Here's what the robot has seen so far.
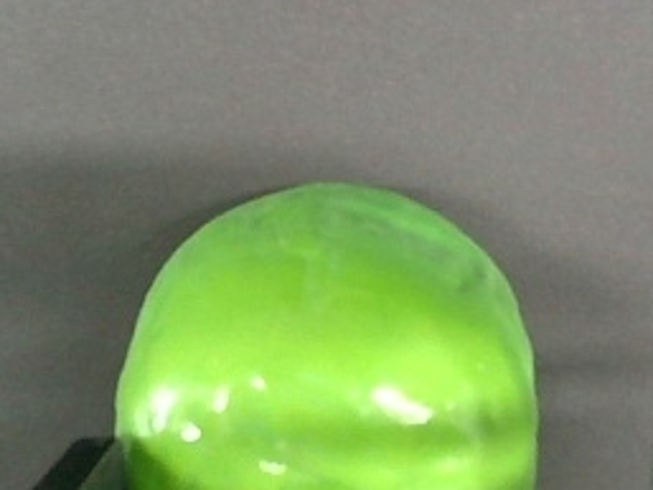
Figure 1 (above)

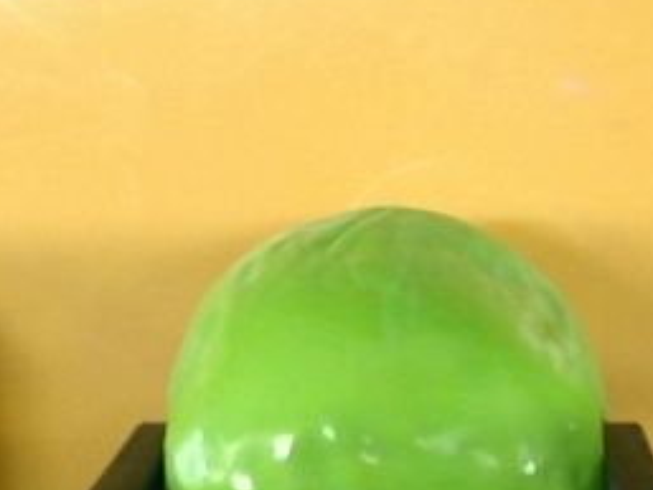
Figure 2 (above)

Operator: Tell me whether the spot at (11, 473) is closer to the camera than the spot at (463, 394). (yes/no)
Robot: No
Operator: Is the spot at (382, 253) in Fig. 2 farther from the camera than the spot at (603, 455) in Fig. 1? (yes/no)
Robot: No
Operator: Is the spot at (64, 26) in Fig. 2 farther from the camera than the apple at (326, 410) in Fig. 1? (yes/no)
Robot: Yes
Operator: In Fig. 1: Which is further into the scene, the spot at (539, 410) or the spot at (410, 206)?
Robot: The spot at (539, 410)
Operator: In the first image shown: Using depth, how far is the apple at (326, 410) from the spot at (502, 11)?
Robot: 9.5 cm
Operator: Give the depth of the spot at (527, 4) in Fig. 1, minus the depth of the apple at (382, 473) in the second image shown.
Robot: 5.7 cm
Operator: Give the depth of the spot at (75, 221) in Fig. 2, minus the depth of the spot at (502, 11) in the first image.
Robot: 3.6 cm
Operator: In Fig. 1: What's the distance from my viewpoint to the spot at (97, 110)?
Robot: 20.4 cm
